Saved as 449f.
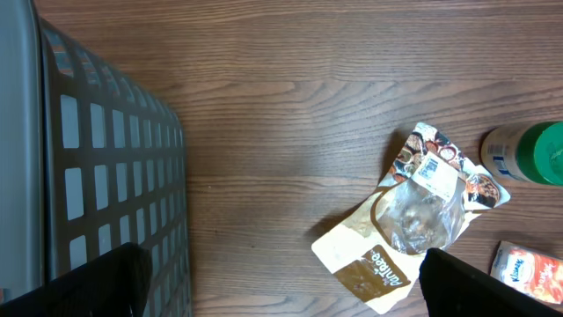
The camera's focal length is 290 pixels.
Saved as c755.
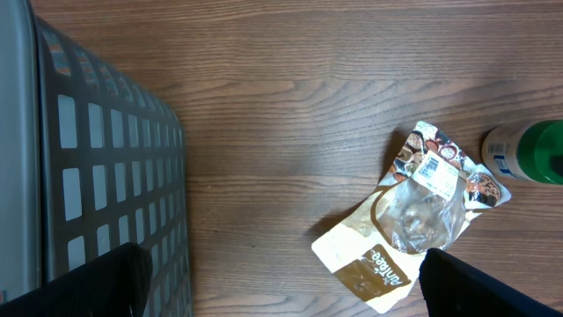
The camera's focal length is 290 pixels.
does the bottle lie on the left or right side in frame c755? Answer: Right.
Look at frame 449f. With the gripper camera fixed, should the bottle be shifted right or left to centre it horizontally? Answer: Left.
